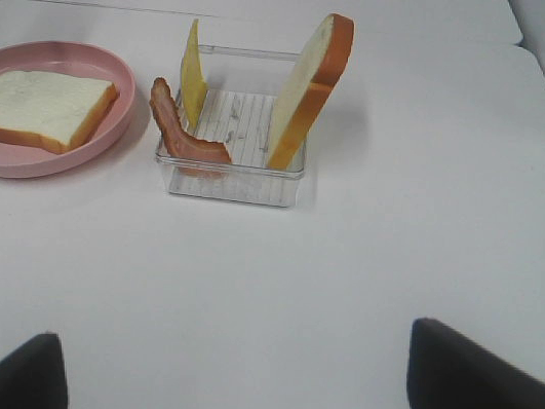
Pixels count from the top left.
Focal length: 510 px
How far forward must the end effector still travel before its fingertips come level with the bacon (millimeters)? 362mm.
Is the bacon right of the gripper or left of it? Left.
